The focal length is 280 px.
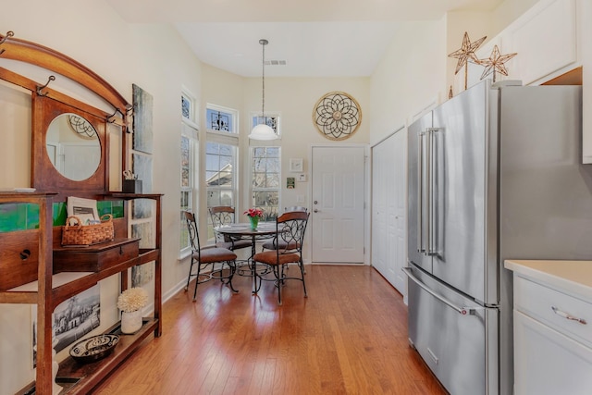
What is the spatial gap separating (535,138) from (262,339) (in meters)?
2.28

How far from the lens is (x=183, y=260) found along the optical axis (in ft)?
12.1

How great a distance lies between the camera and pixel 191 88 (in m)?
3.91

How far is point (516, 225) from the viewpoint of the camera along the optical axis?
4.58 ft

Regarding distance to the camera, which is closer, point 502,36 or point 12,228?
point 12,228

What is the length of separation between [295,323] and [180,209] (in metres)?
2.12

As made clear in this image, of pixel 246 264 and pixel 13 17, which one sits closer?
pixel 13 17

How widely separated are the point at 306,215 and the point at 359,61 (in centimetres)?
260

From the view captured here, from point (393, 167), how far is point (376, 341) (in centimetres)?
219

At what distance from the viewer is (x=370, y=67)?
447cm

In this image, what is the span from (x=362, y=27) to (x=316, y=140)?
186 centimetres

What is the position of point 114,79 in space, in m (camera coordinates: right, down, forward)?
(-1.49, -0.97, 2.30)

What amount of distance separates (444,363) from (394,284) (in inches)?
76.8

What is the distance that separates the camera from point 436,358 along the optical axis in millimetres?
1786

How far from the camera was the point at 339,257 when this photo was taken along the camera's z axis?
485cm

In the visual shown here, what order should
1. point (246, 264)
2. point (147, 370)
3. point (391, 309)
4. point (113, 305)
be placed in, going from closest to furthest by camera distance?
point (147, 370)
point (113, 305)
point (391, 309)
point (246, 264)

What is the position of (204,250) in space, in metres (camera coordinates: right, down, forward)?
(-1.14, 0.66, 3.51)

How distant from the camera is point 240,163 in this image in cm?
478

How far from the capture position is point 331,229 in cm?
485

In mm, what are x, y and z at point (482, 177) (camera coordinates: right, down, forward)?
(940, -103, 1412)

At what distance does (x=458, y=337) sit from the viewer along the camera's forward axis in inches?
62.1

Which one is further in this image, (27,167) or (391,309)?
(391,309)

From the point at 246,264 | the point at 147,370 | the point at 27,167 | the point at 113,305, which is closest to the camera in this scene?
the point at 27,167
